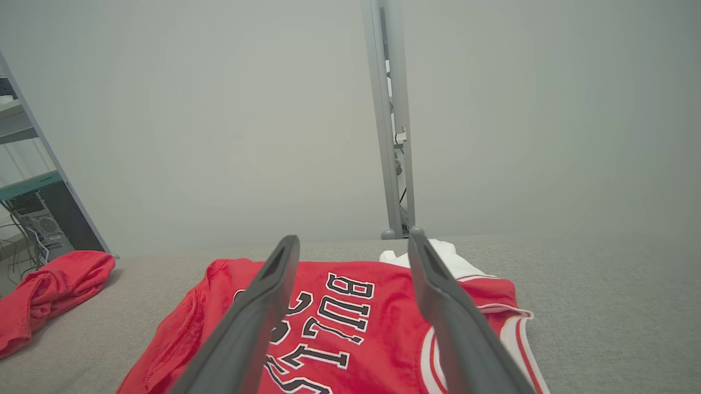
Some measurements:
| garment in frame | Yes. |
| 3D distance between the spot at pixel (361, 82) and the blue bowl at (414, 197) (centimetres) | Blue bowl not visible. |
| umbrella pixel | Not in frame. |
